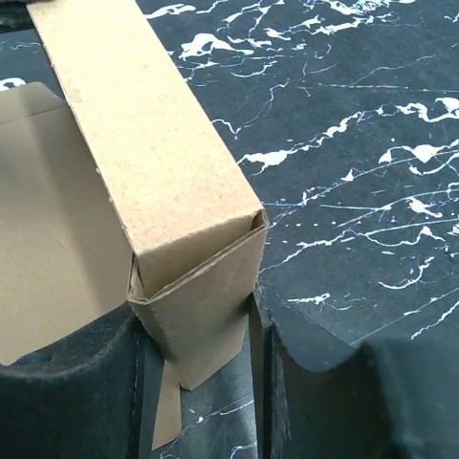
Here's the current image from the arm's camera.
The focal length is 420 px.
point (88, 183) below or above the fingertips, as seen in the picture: above
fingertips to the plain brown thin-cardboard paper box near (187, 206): 6.5 cm
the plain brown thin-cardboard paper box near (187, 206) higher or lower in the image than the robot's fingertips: higher
